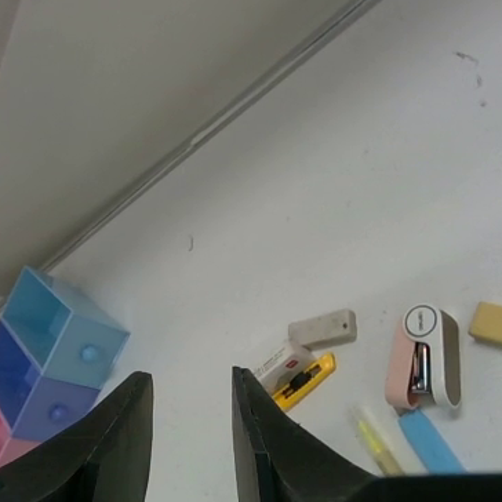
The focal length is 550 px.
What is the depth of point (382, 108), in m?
0.450
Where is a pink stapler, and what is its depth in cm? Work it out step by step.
Location: (424, 363)
Edge pixels: (422, 305), (422, 395)
Apparent size = 395 - 305 = 90 px
Actual size ≈ 5.6 cm
Depth = focal length * actual size / apparent size = 550 * 5.6 / 90 = 34.2 cm
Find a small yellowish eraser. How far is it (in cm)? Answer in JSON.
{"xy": [498, 324], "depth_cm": 32.1}
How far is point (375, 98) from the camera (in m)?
0.458
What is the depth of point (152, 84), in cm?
60.0
